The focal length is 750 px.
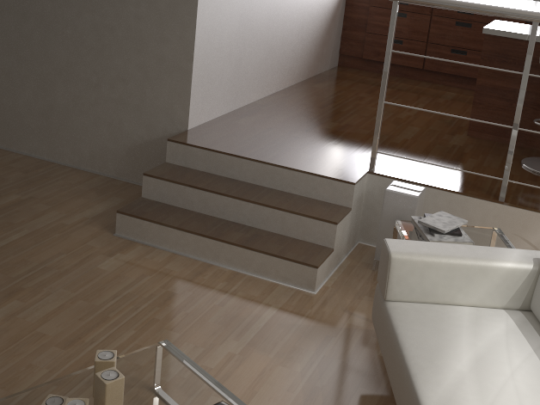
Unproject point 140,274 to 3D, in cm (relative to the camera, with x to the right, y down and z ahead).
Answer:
(-65, 36, 392)

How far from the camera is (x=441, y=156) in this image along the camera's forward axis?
190 inches

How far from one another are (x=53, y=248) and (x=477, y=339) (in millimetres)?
2309

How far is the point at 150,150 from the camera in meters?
4.97

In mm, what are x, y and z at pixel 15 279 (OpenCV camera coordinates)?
(-1222, 365, 3750)

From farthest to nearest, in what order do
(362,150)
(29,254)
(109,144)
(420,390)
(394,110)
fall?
(394,110) → (109,144) → (362,150) → (29,254) → (420,390)

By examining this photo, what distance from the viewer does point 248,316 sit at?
11.9 ft

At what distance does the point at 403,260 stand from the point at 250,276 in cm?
116

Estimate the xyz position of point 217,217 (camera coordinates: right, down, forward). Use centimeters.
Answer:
(-29, 8, 431)

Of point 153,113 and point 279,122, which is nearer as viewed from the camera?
point 153,113

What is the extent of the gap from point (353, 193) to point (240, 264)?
2.44ft

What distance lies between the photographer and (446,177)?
4435 millimetres

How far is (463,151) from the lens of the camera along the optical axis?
4.98 m

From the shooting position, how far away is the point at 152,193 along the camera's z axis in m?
4.44

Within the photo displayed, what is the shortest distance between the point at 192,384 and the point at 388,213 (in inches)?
69.2

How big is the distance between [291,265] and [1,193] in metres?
1.97

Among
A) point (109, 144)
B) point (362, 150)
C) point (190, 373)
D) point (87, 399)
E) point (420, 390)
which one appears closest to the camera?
point (87, 399)

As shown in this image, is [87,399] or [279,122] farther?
[279,122]

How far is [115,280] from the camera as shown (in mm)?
3837

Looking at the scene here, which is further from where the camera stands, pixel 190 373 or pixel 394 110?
pixel 394 110

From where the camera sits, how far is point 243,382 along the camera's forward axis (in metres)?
3.16

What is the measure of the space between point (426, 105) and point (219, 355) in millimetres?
3530

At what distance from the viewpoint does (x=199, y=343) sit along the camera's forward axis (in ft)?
11.1
